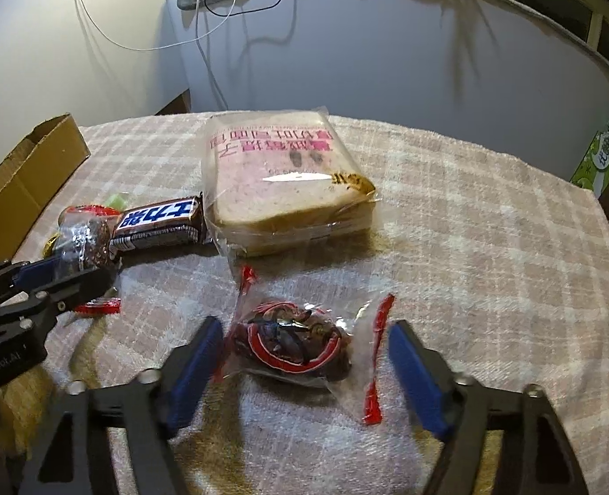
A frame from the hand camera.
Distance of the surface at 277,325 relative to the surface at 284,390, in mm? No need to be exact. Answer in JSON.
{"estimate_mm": 38}
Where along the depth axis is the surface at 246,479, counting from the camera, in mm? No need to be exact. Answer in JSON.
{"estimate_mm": 83}
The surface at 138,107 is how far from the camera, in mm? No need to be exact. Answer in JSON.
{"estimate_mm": 515}
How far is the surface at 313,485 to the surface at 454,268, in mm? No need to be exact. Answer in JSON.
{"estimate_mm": 131}
